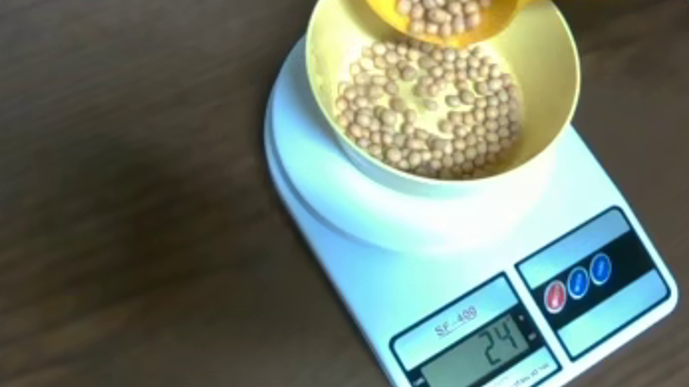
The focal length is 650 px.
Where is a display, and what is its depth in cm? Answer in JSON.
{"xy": [495, 344], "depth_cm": 31.0}
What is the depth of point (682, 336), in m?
0.342
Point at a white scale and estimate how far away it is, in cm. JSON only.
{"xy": [499, 288], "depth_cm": 31.3}
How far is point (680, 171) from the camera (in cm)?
37.1
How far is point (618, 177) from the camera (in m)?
0.365
